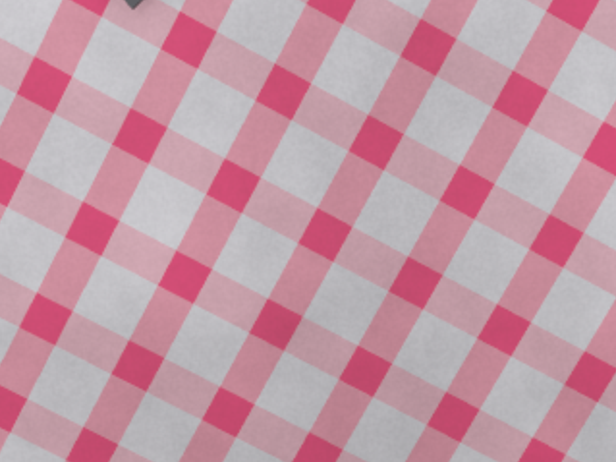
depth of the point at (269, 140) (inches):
8
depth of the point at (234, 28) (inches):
8
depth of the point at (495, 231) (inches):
8
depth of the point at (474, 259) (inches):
8
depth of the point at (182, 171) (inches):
8
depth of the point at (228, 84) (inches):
8
